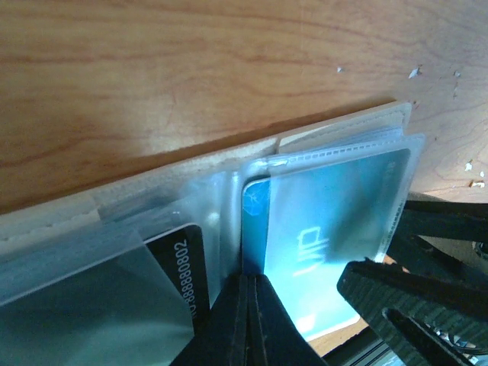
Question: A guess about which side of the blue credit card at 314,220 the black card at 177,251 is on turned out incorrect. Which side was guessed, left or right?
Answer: right

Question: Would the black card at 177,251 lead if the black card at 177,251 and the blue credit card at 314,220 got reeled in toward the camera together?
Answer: yes

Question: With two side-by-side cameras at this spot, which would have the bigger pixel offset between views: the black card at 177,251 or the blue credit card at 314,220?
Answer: the black card

